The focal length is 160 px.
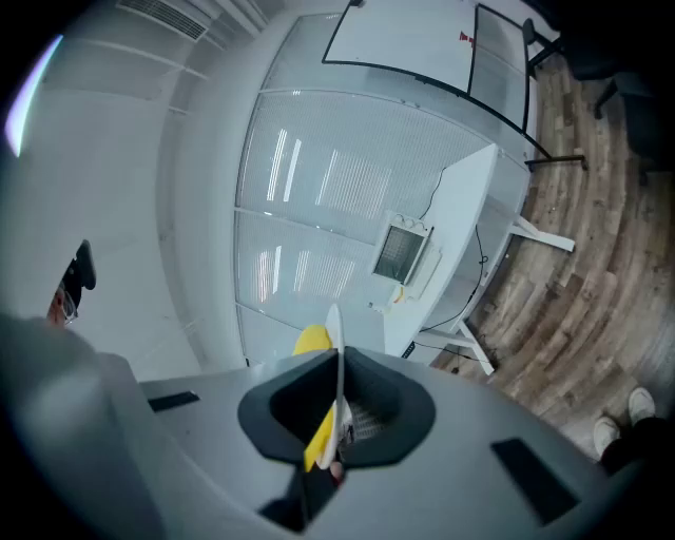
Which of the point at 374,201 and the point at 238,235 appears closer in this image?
the point at 374,201

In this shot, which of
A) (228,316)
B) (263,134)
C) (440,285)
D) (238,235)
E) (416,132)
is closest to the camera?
(440,285)

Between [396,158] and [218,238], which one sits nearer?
[396,158]

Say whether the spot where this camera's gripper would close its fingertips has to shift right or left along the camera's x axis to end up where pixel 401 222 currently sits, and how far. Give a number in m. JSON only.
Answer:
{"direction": "right", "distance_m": 0.344}

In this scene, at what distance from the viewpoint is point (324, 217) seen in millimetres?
1185

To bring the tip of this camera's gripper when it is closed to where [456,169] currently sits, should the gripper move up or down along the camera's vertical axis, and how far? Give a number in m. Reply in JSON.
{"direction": "up", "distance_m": 0.589}

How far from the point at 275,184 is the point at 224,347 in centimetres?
259.3

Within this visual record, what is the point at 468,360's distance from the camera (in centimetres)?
100.5

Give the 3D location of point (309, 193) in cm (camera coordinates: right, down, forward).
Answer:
(-23.3, -57.9, 113.9)

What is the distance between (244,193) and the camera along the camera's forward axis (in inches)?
48.35

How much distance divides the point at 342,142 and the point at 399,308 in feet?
4.012

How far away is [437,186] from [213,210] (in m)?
1.961

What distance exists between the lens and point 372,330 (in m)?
1.469

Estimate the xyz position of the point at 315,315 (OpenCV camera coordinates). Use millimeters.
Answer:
(-237, 459, 1522)

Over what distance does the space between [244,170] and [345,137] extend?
35.83 inches

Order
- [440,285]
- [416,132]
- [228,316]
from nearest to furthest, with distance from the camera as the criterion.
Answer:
[440,285] → [416,132] → [228,316]

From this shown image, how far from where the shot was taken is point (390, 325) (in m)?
1.051

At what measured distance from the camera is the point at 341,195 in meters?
1.106

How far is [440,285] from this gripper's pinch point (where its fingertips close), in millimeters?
650

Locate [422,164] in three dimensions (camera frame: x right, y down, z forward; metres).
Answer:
(0.571, -0.731, 0.915)

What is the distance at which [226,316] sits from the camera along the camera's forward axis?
1.812 m

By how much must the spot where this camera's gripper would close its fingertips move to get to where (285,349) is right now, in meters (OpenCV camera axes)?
(-0.672, 0.946, 1.693)

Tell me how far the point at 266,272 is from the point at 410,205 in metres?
1.380

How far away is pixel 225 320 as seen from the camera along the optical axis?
6.044 ft

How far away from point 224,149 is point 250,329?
79.79 inches

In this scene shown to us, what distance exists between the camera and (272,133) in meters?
1.000
